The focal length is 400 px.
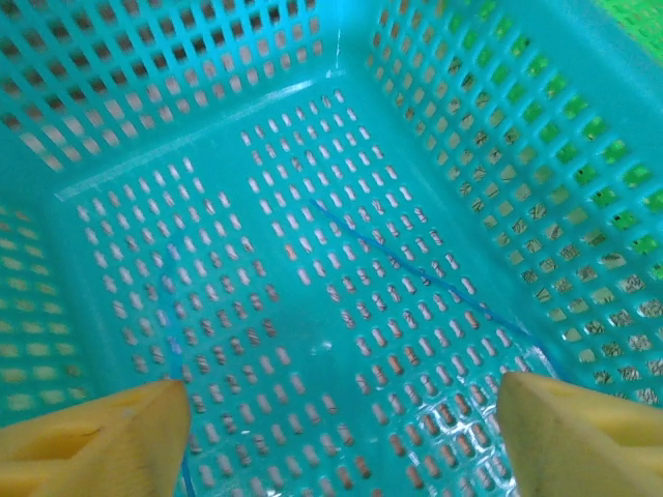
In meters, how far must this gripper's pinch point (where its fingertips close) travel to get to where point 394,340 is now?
0.108

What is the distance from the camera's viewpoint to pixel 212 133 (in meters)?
0.234

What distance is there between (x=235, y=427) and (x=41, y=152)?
169mm

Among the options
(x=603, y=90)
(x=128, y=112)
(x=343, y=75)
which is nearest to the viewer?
(x=603, y=90)

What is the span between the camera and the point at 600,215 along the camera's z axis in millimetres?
149

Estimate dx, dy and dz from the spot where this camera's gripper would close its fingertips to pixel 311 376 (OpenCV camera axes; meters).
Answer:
(-0.013, 0.026, 0.098)

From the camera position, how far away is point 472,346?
196mm

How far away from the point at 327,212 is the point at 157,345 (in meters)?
0.109

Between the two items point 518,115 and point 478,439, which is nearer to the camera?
point 518,115

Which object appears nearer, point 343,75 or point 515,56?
point 515,56

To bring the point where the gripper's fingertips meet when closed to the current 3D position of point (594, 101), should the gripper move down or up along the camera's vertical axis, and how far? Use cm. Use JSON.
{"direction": "up", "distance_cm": 8.4}

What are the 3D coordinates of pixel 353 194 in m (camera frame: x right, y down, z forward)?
(0.010, -0.031, 0.224)

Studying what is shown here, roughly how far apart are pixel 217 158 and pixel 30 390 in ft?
0.457

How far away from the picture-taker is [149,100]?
8.33 inches

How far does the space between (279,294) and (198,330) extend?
4.3cm

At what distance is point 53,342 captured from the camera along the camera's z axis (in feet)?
0.569

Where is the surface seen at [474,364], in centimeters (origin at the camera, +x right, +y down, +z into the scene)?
(6.7, 5.6, 19.4)

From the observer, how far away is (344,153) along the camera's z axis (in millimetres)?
230

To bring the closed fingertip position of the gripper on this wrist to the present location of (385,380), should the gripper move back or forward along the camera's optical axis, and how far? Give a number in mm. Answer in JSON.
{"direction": "forward", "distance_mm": 98}

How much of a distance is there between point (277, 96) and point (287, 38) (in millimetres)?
32

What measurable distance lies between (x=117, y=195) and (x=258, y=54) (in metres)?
0.110

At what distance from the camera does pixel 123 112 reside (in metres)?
0.210

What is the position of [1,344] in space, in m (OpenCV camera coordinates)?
(-0.126, 0.036, 0.151)

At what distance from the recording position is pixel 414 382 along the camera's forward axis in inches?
7.53

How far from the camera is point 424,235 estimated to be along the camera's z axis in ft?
0.703

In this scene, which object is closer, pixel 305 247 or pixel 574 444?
pixel 574 444

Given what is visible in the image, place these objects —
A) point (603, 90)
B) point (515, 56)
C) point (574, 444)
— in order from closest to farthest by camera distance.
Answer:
point (574, 444), point (603, 90), point (515, 56)
